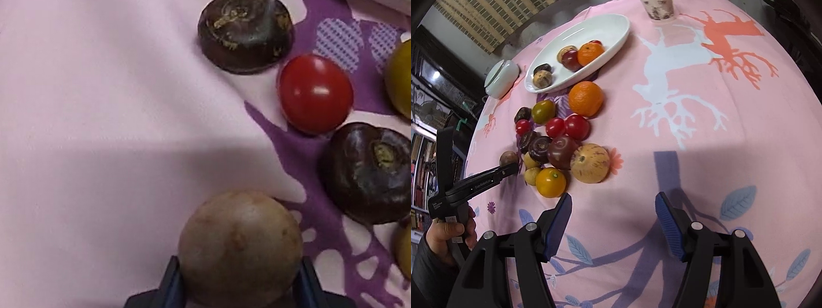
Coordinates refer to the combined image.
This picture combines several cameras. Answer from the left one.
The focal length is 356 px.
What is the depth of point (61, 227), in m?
0.127
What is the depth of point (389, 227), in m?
0.137
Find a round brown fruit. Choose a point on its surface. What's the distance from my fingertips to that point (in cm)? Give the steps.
Where the fingertips would meet: pixel (238, 268), depth ≈ 13.1 cm
Round brown fruit: pixel (239, 248), depth ≈ 10.4 cm
Forward = object depth − fingertip depth = 10.4 − 13.1 = -2.7 cm
Right of the fingertips ≈ 0.0 cm
Down from the fingertips ≈ -1.3 cm
Straight-line distance = √(forward² + right² + down²) = √((-2.7)² + 0.0² + (-1.3)²) = 3.0 cm
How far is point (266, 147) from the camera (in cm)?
13.6
